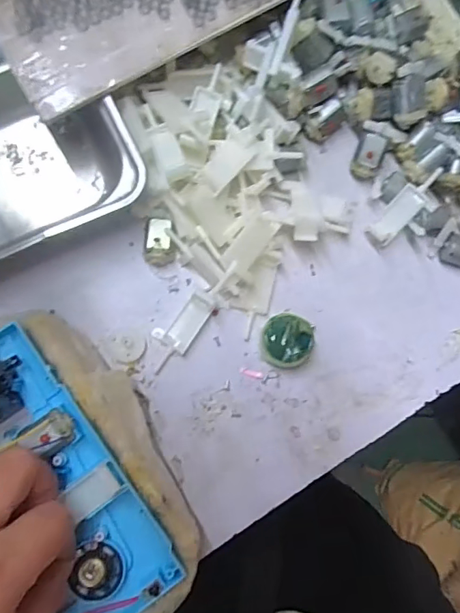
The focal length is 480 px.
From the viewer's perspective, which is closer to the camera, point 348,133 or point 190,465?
point 190,465

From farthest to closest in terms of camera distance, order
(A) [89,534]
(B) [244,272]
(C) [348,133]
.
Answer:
(C) [348,133] → (B) [244,272] → (A) [89,534]

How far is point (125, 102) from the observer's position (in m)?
0.290

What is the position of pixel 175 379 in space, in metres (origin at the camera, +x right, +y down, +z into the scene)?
(-0.035, 0.046, 0.304)

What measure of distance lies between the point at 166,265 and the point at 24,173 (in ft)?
0.355

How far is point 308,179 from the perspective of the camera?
0.332 metres

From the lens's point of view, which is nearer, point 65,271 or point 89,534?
point 89,534

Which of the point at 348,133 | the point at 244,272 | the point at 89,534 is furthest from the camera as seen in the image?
the point at 348,133

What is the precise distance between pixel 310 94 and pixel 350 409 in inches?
8.07

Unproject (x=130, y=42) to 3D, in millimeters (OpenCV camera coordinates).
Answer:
(-59, -158, 285)

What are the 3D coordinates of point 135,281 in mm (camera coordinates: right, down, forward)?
(-62, -16, 311)

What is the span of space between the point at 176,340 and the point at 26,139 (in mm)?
163

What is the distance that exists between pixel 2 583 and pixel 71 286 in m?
0.178

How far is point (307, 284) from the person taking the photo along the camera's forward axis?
0.321 m

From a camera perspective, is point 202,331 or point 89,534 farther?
point 202,331

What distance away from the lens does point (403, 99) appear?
30.1cm

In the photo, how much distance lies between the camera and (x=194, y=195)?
289 mm

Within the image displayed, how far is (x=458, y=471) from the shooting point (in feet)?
2.990

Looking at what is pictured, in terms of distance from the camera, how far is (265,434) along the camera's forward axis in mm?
304

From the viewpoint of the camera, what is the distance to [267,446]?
0.993 feet

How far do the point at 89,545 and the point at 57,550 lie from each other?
43mm

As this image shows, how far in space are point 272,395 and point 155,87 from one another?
0.688ft

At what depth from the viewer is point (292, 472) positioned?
0.989ft
